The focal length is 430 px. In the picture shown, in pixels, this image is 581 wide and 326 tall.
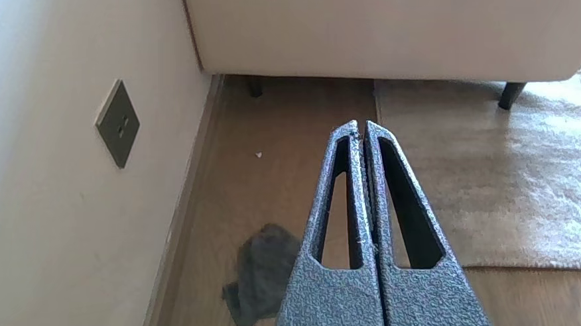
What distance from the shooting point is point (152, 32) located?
0.681 m

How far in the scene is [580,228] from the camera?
33.21 inches

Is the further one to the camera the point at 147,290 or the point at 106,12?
the point at 147,290

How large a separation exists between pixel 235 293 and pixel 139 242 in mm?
219

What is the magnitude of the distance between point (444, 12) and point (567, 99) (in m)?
0.528

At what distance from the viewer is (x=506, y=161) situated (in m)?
0.960

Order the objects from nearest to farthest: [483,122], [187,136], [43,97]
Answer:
[43,97] < [187,136] < [483,122]

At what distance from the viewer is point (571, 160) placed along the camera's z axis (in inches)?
37.67

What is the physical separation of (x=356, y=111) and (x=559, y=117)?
51.7 cm

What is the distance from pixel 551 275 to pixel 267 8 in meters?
0.747

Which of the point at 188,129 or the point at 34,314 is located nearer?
the point at 34,314

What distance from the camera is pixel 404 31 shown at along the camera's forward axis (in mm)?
847

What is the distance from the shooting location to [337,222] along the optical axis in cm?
87.2

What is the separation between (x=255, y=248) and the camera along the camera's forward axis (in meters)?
0.852

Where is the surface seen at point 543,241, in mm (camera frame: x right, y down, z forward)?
(507, 158, 830)

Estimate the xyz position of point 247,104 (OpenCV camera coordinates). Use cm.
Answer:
(-10.9, -14.9, 111.0)

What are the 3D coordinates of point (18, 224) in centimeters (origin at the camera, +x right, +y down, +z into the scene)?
(-23.7, 5.4, 39.7)

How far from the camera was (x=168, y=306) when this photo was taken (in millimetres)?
751

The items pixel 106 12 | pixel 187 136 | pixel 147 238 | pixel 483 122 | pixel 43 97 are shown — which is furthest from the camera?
pixel 483 122

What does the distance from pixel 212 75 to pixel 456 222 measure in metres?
0.661

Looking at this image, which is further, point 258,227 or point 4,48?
point 258,227

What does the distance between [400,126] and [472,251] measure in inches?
13.76

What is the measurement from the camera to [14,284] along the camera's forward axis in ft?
1.294
